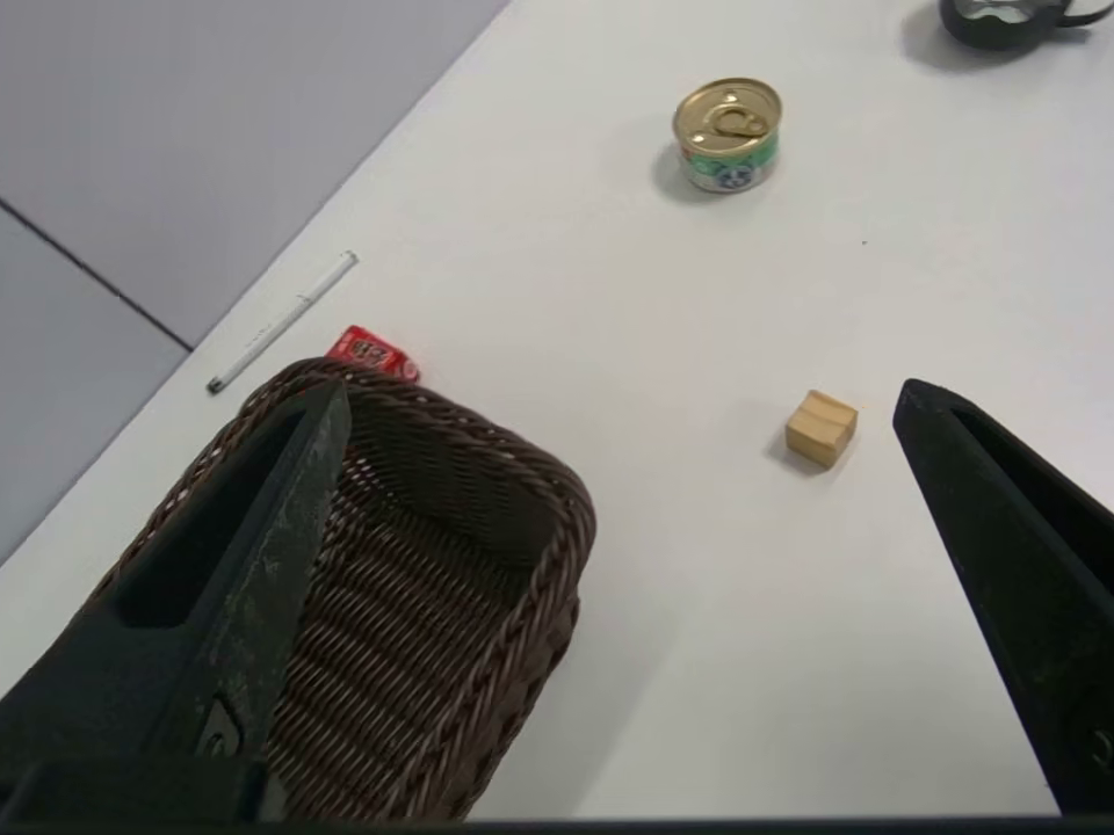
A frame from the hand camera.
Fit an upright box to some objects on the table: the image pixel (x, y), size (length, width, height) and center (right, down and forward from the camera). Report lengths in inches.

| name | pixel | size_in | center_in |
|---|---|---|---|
| wooden cube | [823, 426] | [1.1, 1.1, 1.0] | [5.2, 0.3, 14.6] |
| tin can | [725, 130] | [2.4, 2.3, 1.4] | [4.2, -6.7, 18.3] |

